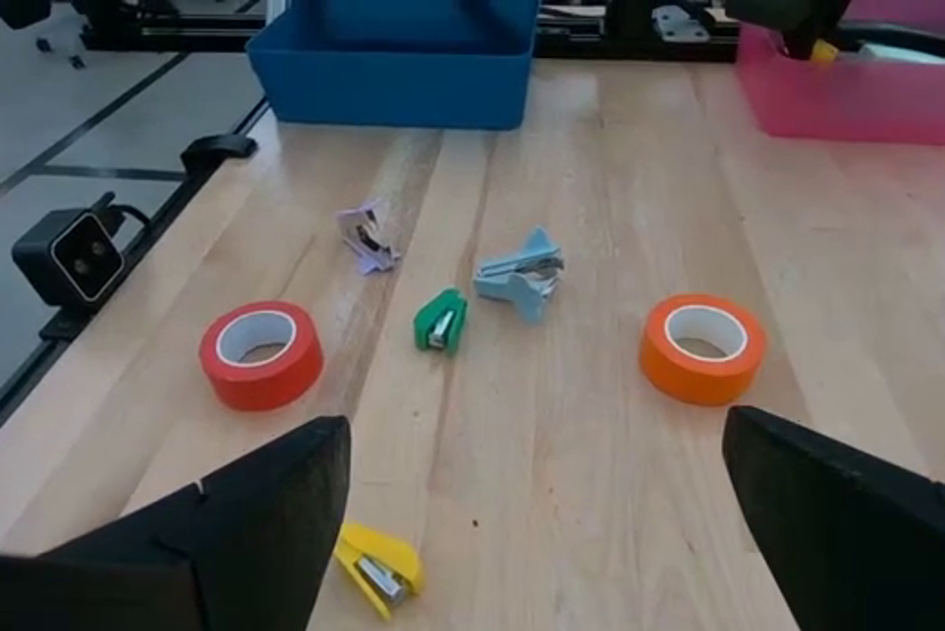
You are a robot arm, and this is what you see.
The horizontal direction the yellow stapler seen at [378, 560] must move in the image to reach the orange tape seen at [702, 380] is right.
Toward the light blue staple remover seen at [517, 279], the orange tape seen at [702, 380] needs a camera-frame move of 3.6 inches left, 2.2 inches up and 2.0 inches forward.
Pushing the yellow stapler seen at [378, 560] to the light blue staple remover seen at [517, 279] moves it, in depth from the camera, farther
The answer for where the yellow stapler seen at [378, 560] is vertically in the image relative to the orange tape seen at [702, 380] is down.
